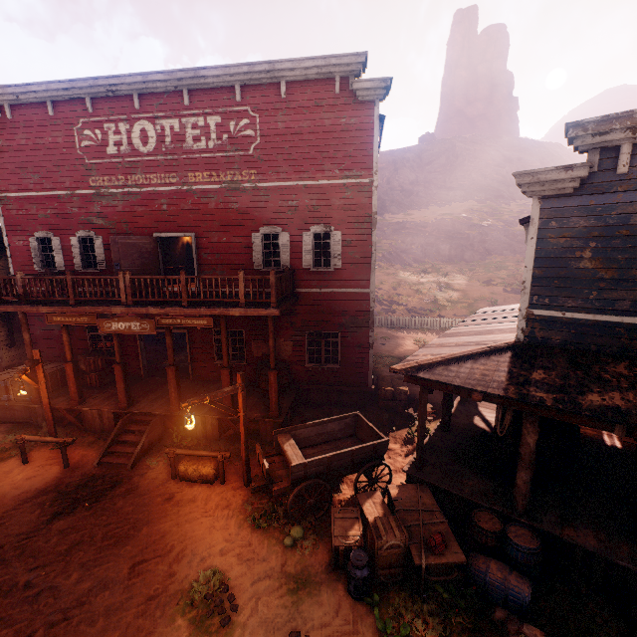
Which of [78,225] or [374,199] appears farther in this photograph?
[78,225]

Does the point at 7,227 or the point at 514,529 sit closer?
the point at 514,529

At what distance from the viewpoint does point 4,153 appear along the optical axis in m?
13.2

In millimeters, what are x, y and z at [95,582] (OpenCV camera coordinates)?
(-4525, 5351, 6449)

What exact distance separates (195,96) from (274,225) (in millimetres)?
5443

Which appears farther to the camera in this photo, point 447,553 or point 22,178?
point 22,178

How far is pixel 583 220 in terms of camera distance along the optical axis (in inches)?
264

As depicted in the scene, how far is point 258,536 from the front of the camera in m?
7.45

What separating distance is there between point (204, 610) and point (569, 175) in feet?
36.2

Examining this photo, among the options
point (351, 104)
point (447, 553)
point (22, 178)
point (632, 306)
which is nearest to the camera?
point (447, 553)

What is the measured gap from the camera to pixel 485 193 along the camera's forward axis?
58969 mm

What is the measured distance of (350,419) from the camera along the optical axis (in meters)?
9.75

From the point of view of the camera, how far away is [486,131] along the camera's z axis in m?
74.0

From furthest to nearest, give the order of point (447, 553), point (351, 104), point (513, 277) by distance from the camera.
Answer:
point (513, 277) > point (351, 104) > point (447, 553)

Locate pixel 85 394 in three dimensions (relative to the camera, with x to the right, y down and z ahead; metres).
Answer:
(-9.38, 3.06, 12.80)

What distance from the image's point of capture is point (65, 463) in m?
9.85

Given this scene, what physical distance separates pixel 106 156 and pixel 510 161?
75034mm

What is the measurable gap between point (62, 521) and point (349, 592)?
7.23 meters

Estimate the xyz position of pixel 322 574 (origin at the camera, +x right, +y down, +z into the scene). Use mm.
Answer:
(92, 5259, 6535)

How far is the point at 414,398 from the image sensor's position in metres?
14.3

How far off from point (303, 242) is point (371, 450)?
7762 millimetres

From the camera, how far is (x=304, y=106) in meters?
11.4

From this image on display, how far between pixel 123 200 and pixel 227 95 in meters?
5.83
